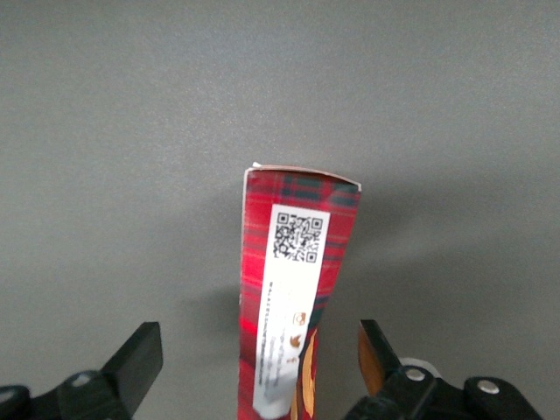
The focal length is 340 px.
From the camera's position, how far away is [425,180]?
0.690 ft

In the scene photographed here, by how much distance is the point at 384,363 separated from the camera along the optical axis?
0.371 ft

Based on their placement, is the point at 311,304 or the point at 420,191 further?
the point at 420,191

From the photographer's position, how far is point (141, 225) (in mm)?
221

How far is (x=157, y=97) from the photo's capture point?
0.21 metres

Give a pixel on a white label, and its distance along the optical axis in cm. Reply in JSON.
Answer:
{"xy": [292, 297], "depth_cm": 11.1}

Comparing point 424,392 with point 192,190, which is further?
point 192,190

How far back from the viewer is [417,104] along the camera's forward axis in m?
0.20

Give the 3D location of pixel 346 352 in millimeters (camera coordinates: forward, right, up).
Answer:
(230, 43, -94)

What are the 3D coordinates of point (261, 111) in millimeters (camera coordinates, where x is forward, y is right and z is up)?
(207, -13, 63)

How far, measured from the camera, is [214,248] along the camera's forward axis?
0.729ft

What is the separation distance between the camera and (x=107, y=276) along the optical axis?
0.748ft

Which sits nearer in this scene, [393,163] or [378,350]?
[378,350]

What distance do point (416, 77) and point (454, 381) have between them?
0.661ft

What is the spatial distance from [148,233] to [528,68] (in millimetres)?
253

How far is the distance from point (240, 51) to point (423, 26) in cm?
10.9

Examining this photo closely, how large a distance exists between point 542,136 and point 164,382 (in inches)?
11.58

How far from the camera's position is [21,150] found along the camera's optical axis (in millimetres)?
216
